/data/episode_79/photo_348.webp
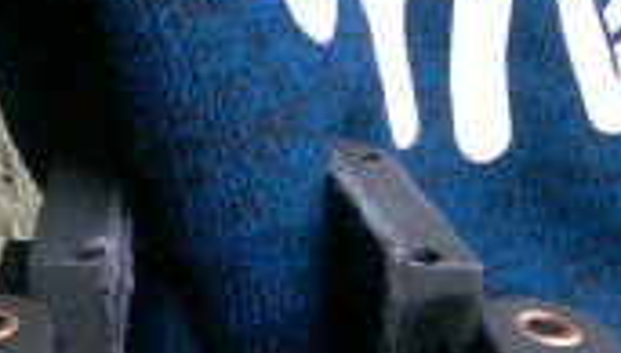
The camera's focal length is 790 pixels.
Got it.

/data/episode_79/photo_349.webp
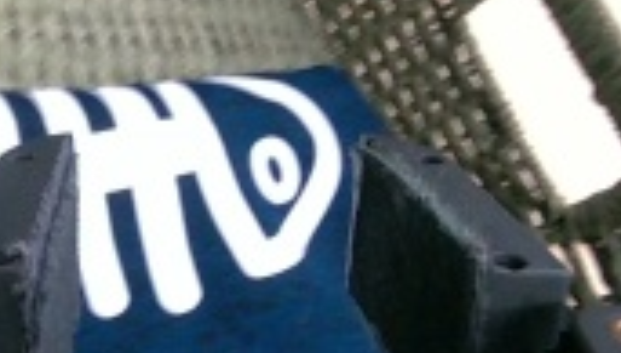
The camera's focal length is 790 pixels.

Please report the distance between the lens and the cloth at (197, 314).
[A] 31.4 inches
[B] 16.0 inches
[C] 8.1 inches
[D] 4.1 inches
C
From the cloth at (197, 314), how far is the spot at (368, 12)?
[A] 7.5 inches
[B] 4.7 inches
A
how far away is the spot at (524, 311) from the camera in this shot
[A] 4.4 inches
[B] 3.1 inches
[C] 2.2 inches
B
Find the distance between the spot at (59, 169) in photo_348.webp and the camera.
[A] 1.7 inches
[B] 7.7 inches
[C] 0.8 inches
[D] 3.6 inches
D
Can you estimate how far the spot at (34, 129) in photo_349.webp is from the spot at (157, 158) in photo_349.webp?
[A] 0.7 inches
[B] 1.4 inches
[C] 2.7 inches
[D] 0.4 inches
B
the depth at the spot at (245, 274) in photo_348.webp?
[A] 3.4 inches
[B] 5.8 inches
A
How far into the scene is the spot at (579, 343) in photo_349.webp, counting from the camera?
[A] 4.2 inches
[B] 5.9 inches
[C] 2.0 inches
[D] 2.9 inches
D
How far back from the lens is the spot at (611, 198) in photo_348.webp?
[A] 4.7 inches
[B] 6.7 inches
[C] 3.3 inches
B
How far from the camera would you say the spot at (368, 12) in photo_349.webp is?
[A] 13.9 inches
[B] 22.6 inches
A
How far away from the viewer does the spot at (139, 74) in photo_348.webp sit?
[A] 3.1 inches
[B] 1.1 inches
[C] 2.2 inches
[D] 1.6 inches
A
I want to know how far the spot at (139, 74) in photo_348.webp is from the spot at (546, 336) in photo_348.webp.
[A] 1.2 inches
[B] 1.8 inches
B
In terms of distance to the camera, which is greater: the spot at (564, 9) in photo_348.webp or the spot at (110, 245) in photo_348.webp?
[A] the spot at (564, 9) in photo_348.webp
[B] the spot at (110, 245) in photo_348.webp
A
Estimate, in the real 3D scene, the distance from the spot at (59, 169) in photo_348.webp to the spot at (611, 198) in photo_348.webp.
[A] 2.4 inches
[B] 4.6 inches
B
